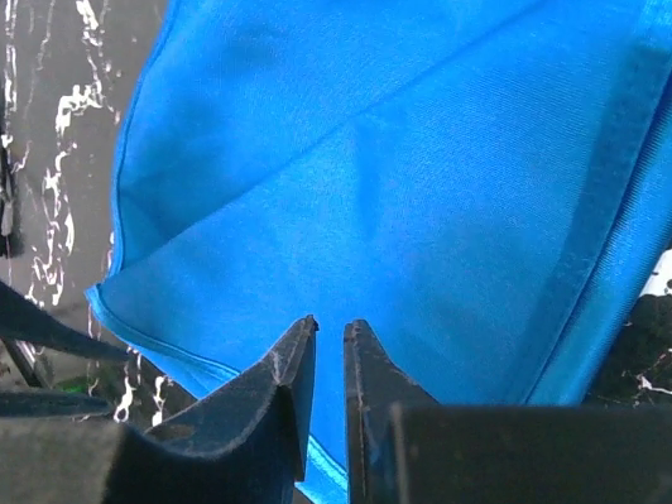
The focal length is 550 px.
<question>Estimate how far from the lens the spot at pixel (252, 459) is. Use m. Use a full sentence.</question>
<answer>The spot at pixel (252, 459) lies at roughly 0.061 m from the camera.</answer>
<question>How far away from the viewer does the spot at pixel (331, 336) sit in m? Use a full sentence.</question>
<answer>The camera is separated from the spot at pixel (331, 336) by 0.210 m.</answer>
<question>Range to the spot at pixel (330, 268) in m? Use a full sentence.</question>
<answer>The z-distance from the camera to the spot at pixel (330, 268) is 0.207 m.</answer>
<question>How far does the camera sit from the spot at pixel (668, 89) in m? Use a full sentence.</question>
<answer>The spot at pixel (668, 89) is at a depth of 0.123 m.</answer>
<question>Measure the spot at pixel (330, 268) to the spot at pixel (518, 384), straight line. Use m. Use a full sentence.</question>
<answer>The estimated distance from the spot at pixel (518, 384) to the spot at pixel (330, 268) is 0.081 m.</answer>
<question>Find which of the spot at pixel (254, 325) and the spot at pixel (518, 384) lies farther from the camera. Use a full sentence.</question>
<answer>Measured from the camera, the farther of the spot at pixel (254, 325) and the spot at pixel (518, 384) is the spot at pixel (254, 325).</answer>
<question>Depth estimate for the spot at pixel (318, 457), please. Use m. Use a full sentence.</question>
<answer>From where the picture was taken, the spot at pixel (318, 457) is about 0.216 m away.</answer>
